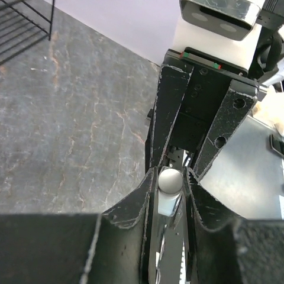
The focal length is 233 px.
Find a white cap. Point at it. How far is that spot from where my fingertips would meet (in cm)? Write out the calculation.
Where the fingertips would meet: at (171, 171), depth ≈ 14.9 cm
White cap: at (170, 178), depth ≈ 13.6 cm
Forward = object depth - fingertip depth = 13.6 - 14.9 = -1.3 cm
Right of the fingertips ≈ 0.0 cm
Down from the fingertips ≈ 0.3 cm
Straight-line distance = √(forward² + right² + down²) = √((-1.3)² + 0.0² + 0.3²) = 1.3 cm
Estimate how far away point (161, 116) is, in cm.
17.3
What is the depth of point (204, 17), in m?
0.130
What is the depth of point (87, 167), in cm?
48.3
